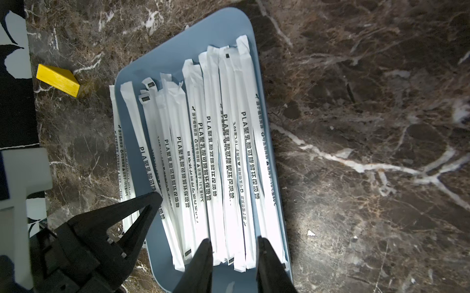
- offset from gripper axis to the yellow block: left 32 cm; up 7 cm
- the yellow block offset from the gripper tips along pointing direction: 26 cm
